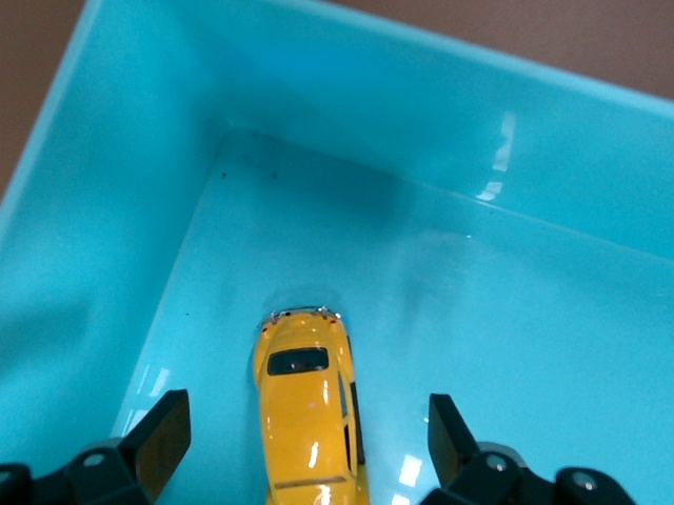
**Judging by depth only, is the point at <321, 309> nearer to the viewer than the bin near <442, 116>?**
No.

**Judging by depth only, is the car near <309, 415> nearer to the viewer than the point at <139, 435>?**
No.

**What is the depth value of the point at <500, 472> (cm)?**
Approximately 9.9 cm.

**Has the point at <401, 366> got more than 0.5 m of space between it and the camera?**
No.

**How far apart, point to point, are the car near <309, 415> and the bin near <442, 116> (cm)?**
13.3 cm

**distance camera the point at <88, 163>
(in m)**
Close to 0.136 m.

